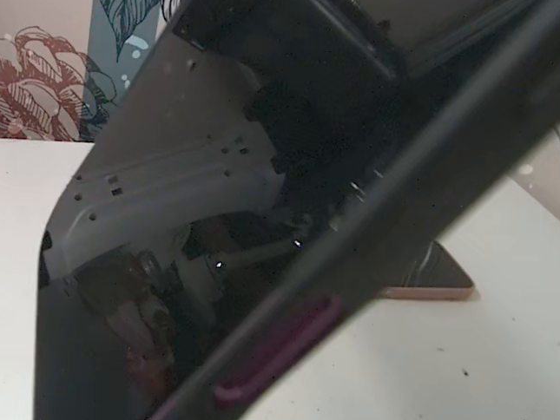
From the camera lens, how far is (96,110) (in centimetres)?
72.7

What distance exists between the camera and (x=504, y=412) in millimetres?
539

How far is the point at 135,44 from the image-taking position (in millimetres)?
701

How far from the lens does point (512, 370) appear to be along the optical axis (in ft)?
1.907

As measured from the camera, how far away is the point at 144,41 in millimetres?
703

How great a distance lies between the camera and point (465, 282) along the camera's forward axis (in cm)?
64.1

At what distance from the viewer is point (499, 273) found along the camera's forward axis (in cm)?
69.1

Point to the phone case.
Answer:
(272, 363)
